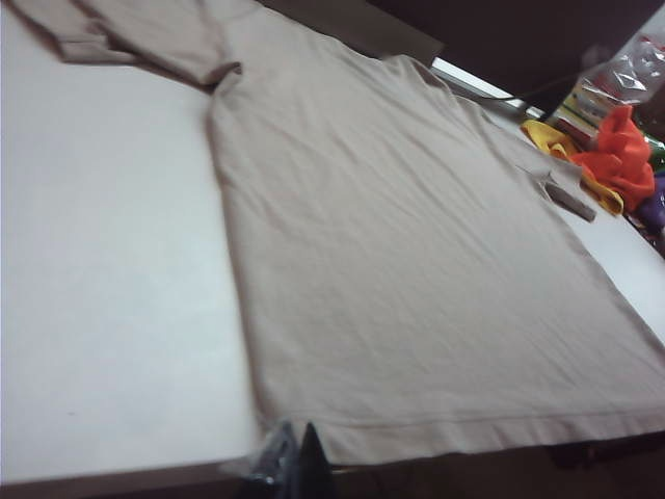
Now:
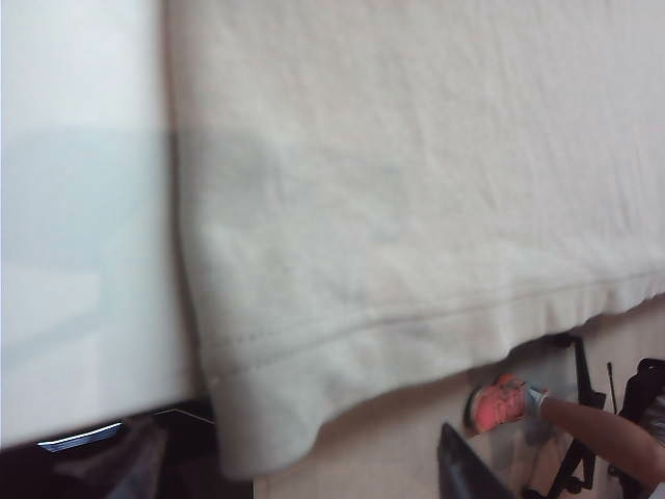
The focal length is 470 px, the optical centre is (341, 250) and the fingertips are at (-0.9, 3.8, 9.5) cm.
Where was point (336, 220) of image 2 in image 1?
[324, 379]
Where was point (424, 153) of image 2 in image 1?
[369, 349]
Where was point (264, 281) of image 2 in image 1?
[291, 396]
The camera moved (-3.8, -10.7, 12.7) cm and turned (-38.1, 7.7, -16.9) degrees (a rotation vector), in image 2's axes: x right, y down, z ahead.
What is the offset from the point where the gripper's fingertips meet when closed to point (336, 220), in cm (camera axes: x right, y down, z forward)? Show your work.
Same point in image 1: (324, 379)
Lens distortion: small
Corrected for the turn = (324, 379) rotated by (38.1, -7.7, 16.9) degrees = (266, 35)
Parallax in y = 35 - 220 = -185 px
Pixels from centre = 35 - 250 = -215 px
Depth = (focal length × move down - pixels from centre × move ahead) / parallax = (470 × (-10.7) - (-215) × 12.7) / (-185) = (-5029 - (-2730.5)) / (-185) = -2298.5 / (-185) = 12.4 cm
Right of the camera = (x - centre x) × depth / focal length = (336 - 341) × 12.4 / 470 = -0.1 cm
Down from the camera = (y - centre y) × depth / focal length = (220 - 250) × 12.4 / 470 = -0.8 cm
Offset = (right, down, depth) - fingertips = (-0.1, -0.8, 12.4) - (-0.9, 3.8, 9.5) = (0.8, -4.6, 2.9) cm
Between the fingers? no
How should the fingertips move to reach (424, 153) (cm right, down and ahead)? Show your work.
Same point in image 1: (369, 349)
Lens distortion: small
Corrected for the turn = (369, 349) rotated by (38.1, -7.7, 16.9) degrees = (322, 17)
Parallax in y = 17 - 153 = -136 px
Pixels from centre = 17 - 250 = -233 px
Depth = (focal length × move down - pixels from centre × move ahead) / parallax = (470 × (-10.7) - (-233) × 12.7) / (-136) = (-5029 - (-2959.1)) / (-136) = -2069.9 / (-136) = 15.2 cm
Right of the camera = (x - centre x) × depth / focal length = (424 - 341) × 15.2 / 470 = 2.7 cm
Down from the camera = (y - centre y) × depth / focal length = (153 - 250) × 15.2 / 470 = -3.1 cm
Offset = (right, down, depth) - fingertips = (2.7, -3.1, 15.2) - (-0.9, 3.8, 9.5) = (3.6, -6.9, 5.7) cm
Between the fingers? no
